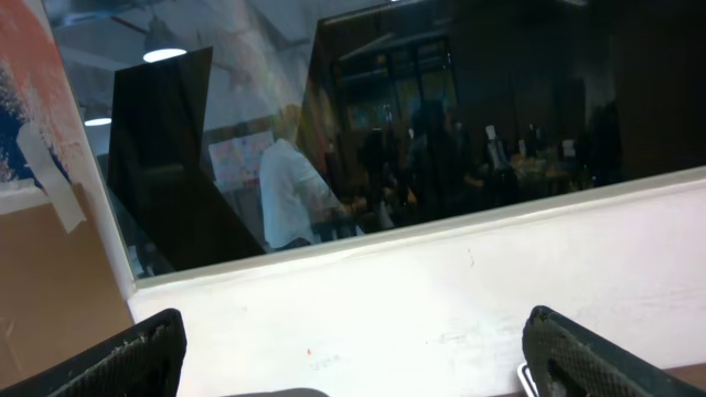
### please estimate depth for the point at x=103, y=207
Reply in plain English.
From the viewpoint of this photo, the point at x=103, y=207 is 71.4 centimeters away.

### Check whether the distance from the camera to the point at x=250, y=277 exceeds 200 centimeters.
nope

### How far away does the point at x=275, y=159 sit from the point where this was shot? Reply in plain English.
Measured from the camera, the point at x=275, y=159 is 70.0 centimeters away.

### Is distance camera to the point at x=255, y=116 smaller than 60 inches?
yep

